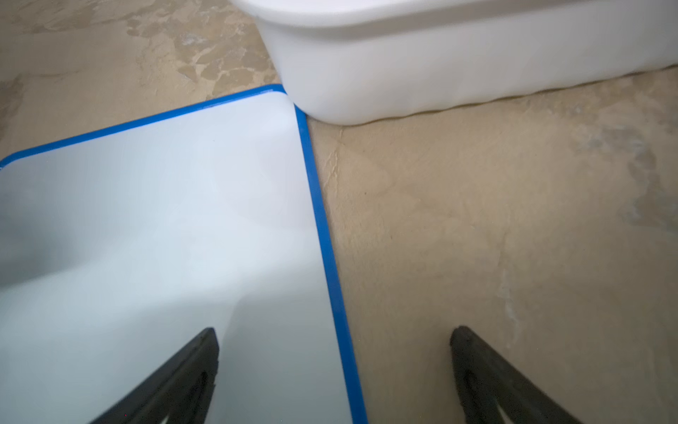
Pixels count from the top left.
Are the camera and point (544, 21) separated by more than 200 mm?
No
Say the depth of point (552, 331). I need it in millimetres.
About 100 mm
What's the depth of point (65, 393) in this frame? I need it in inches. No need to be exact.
About 4 in
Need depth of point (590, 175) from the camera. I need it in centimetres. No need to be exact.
About 12 cm
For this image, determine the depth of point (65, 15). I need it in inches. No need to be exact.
About 9 in
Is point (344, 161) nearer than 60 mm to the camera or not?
No
